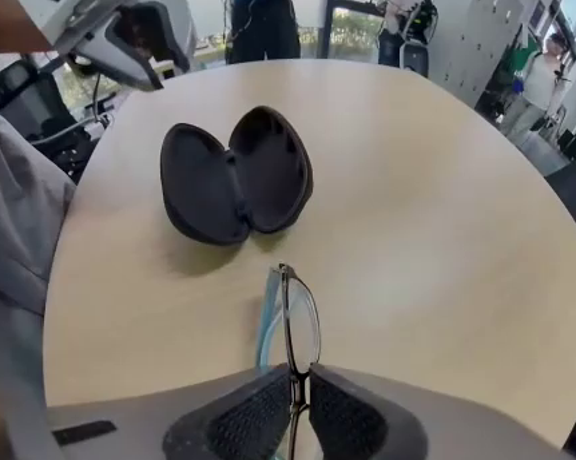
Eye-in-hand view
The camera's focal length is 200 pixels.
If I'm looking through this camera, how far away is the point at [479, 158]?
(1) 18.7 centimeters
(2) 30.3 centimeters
(2) 30.3 centimeters
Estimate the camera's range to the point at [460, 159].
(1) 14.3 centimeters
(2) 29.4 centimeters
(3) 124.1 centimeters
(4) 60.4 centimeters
(2) 29.4 centimeters
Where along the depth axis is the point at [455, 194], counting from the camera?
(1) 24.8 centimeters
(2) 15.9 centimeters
(1) 24.8 centimeters
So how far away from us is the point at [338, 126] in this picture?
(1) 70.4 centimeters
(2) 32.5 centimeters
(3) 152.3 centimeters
(2) 32.5 centimeters
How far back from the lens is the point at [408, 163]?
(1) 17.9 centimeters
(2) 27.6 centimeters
(2) 27.6 centimeters
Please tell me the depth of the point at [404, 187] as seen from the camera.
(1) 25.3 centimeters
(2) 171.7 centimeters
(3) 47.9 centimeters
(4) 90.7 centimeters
(1) 25.3 centimeters
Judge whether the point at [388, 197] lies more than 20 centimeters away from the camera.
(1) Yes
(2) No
(1) Yes
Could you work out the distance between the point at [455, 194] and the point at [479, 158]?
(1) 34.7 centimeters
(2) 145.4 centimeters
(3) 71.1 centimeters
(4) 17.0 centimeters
(4) 17.0 centimeters
